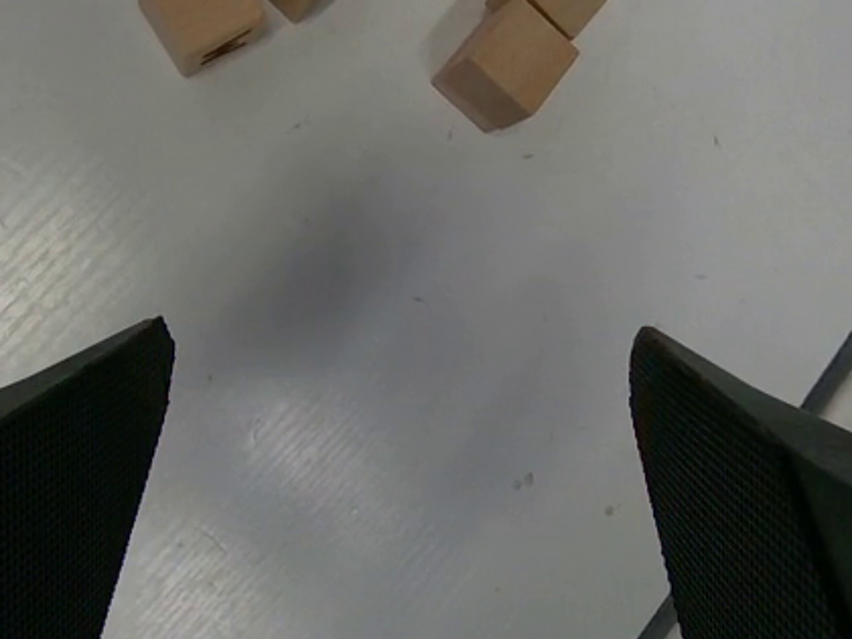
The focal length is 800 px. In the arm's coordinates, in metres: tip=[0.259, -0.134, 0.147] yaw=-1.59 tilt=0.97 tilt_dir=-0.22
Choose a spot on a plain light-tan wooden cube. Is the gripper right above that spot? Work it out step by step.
Plain light-tan wooden cube: at (201, 9)
Going straight down, the gripper lands at: (303, 316)
Offset right in the image ~ -0.038 m
Offset up in the image ~ 0.097 m
Image right, in the arm's axes = (cos(yaw), sin(yaw)) = (cos(-1.59), sin(-1.59)) = (-0.019, -1.000)
Image up, in the arm's axes = (-sin(yaw), cos(yaw)) = (1.000, -0.019)
Move = offset right * image right + offset up * image up = -0.038 * (-0.019, -1.000) + 0.097 * (1.000, -0.019) = (0.098, 0.036) m
Goal = tip + move = (0.259, -0.134) + (0.098, 0.036) = (0.357, -0.098) m
Length of the move = sqrt(0.098**2 + 0.036**2) = 0.104 m
Lined up (within 0.02 m)? 0.104 >= 0.02, so no
